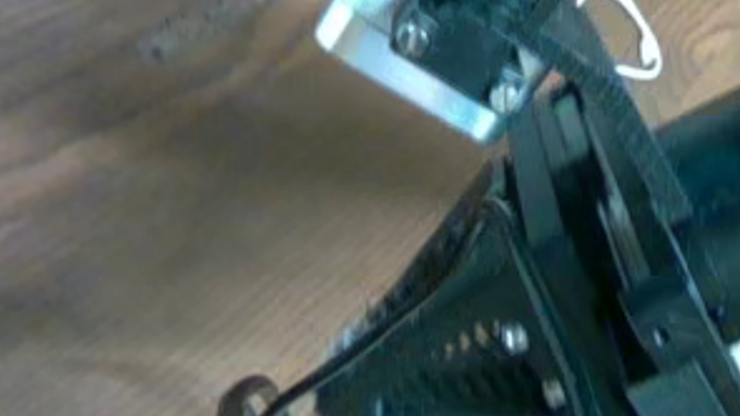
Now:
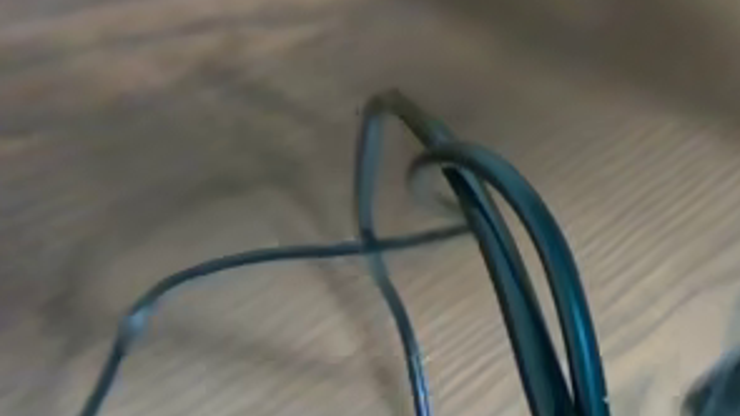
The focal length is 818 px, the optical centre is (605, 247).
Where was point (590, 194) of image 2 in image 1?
[315, 304]
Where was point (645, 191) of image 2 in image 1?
[371, 288]
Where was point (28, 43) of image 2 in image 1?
out of view
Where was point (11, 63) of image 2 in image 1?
out of view
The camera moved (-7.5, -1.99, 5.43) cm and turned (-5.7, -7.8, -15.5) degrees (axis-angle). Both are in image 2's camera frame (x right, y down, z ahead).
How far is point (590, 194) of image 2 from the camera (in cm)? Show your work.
Same point in image 1: (315, 304)
Lens distortion: small
Corrected for the turn = (315, 304) rotated by (5.7, 7.8, 15.5) degrees = (440, 161)
Disparity in x = 440 - 590 = -150 px
Pixels from centre = 440 - 605 = -165 px
Depth = (focal length * move right - pixels from centre * move ahead) / disparity = (818 * (-7.5) - (-165) * 5.43) / (-150) = (-6135 - (-895.95)) / (-150) = -5239.05 / (-150) = 34.9 cm
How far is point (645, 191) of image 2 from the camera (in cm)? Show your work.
Same point in image 1: (371, 288)
Lens distortion: small
Corrected for the turn = (371, 288) rotated by (5.7, 7.8, 15.5) degrees = (494, 160)
Disparity in x = 494 - 645 = -151 px
Pixels from centre = 494 - 605 = -111 px
Depth = (focal length * move right - pixels from centre * move ahead) / disparity = (818 * (-7.5) - (-111) * 5.43) / (-151) = (-6135 - (-602.73)) / (-151) = -5532.27 / (-151) = 36.6 cm
